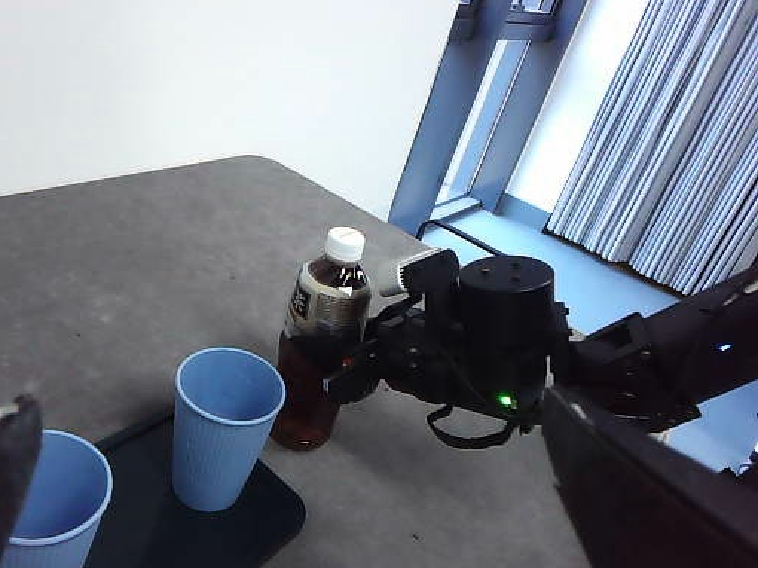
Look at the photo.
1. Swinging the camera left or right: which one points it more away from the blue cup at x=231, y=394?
Right.
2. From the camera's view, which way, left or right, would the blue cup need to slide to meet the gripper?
Right.
